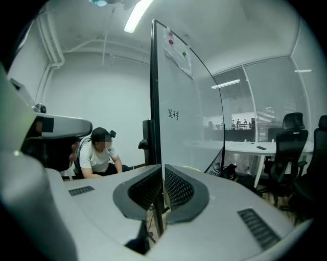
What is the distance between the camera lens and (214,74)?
136.4 cm

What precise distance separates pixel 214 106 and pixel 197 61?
0.369 metres

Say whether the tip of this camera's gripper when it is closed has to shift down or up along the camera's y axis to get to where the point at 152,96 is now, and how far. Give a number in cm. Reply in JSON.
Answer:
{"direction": "up", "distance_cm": 13.3}

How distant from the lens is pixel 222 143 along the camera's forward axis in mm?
816

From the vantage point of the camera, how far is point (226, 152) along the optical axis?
1049 mm

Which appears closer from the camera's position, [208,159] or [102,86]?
[208,159]

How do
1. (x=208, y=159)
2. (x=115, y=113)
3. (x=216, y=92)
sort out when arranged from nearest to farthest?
(x=208, y=159)
(x=216, y=92)
(x=115, y=113)

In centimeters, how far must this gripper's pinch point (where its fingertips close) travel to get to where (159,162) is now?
7.3

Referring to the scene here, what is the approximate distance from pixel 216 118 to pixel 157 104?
0.633 m

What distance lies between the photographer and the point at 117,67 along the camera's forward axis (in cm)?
161.8

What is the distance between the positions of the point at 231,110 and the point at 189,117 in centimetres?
166.0

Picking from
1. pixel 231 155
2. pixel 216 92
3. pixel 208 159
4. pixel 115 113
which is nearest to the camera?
pixel 208 159

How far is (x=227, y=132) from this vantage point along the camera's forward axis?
134.3cm

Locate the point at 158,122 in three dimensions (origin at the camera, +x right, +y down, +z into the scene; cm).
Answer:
(-1.3, -1.6, 17.8)

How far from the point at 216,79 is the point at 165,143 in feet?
6.693

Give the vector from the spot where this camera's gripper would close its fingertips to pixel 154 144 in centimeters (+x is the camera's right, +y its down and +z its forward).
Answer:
(-1.3, -2.1, 5.5)

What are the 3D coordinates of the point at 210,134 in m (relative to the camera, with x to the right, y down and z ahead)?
(0.303, 0.028, 0.454)

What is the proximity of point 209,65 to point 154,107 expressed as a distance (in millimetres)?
2256

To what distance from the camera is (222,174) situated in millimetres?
967

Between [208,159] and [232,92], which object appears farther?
[232,92]

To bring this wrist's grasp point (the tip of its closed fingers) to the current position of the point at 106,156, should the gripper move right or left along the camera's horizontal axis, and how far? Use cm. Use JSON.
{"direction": "left", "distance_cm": 72.2}

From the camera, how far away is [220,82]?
52.64 inches

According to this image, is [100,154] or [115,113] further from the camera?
[115,113]

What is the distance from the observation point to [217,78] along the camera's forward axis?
1.349 m

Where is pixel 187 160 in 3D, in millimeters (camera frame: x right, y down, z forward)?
(86, 113, 260)

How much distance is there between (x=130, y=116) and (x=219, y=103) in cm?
190.4

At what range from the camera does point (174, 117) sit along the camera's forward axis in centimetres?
21.8
